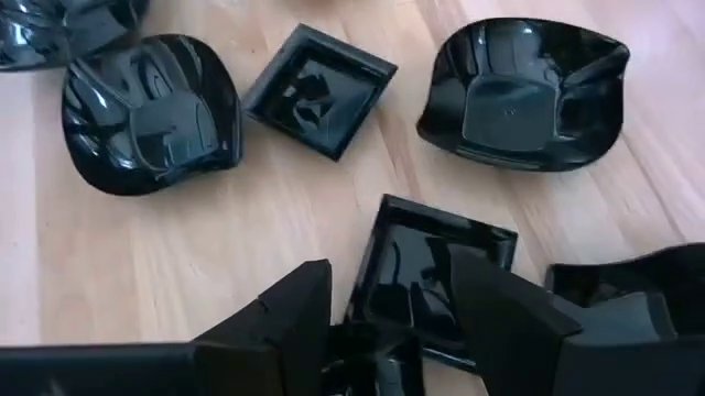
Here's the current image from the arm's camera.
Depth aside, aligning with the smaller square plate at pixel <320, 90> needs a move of 1 in left and 2 in up.
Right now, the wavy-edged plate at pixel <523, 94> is 4 in from the gripper tips.
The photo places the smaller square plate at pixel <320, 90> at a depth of 7 in.
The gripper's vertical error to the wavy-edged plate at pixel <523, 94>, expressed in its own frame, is 2 in up.
